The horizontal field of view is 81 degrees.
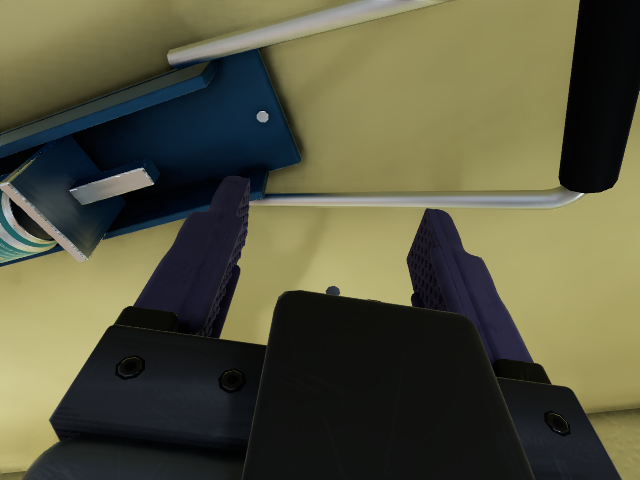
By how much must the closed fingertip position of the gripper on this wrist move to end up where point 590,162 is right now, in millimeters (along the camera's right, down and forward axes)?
(125, -30, 22)

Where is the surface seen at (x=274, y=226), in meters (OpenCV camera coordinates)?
(-0.047, -0.014, 0.383)

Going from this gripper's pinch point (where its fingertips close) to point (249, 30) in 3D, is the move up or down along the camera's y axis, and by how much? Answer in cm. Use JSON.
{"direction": "up", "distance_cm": 11.0}

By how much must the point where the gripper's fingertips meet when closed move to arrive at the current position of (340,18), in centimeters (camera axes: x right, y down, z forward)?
(0.4, -10.1, 2.6)

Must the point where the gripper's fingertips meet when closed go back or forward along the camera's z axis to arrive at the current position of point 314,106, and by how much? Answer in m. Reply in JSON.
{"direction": "forward", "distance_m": 0.140}

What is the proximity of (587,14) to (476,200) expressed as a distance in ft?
0.348

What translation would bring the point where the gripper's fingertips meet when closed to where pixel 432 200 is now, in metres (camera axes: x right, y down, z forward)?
(0.068, -0.018, 0.085)

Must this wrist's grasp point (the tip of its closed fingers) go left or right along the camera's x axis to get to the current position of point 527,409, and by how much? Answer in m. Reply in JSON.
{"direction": "right", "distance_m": 0.034}

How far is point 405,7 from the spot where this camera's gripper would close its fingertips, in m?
0.105

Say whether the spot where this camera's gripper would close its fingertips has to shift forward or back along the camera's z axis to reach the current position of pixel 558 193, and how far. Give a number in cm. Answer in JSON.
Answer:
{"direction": "forward", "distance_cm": 5.1}

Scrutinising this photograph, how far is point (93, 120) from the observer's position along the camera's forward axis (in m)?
0.257

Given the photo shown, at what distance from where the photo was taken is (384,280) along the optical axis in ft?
1.428

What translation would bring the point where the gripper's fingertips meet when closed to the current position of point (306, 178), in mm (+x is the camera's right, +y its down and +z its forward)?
(-18, -49, 186)

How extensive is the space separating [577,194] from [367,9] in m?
0.146

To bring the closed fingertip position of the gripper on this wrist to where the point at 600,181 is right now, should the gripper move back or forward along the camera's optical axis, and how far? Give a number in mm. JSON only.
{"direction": "forward", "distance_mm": 28}

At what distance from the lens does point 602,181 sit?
185mm

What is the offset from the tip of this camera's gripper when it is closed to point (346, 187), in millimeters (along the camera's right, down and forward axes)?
(19, -41, 191)

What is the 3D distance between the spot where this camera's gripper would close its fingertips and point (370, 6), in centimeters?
10.5

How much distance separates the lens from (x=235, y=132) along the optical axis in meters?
0.301

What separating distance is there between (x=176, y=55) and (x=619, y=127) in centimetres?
24.7
